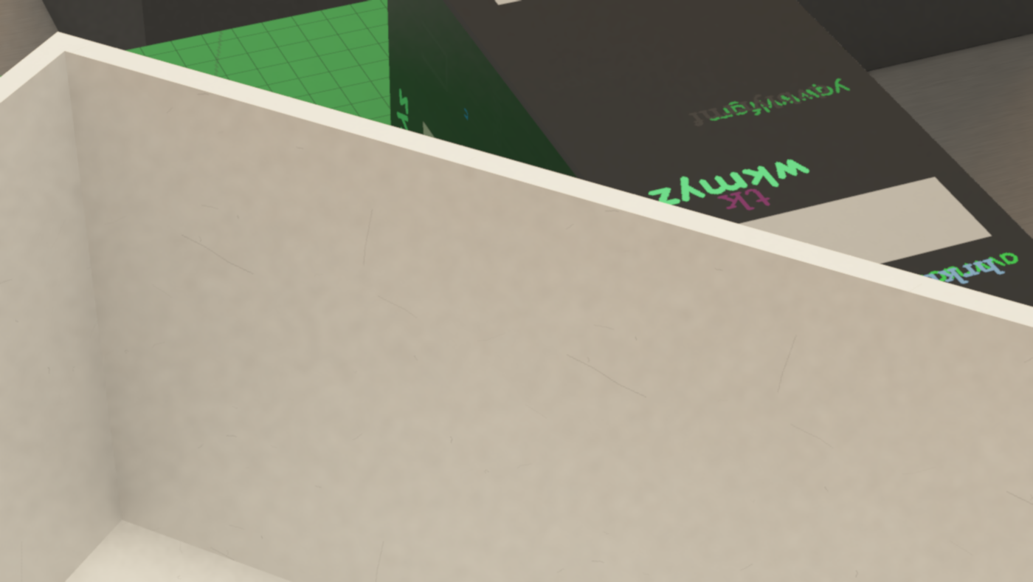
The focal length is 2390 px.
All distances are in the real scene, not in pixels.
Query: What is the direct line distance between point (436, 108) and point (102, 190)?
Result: 5.4 in
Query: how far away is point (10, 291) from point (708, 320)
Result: 5.3 in
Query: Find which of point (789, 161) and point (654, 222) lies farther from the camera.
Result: point (789, 161)
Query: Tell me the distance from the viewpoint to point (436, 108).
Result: 22.8 in
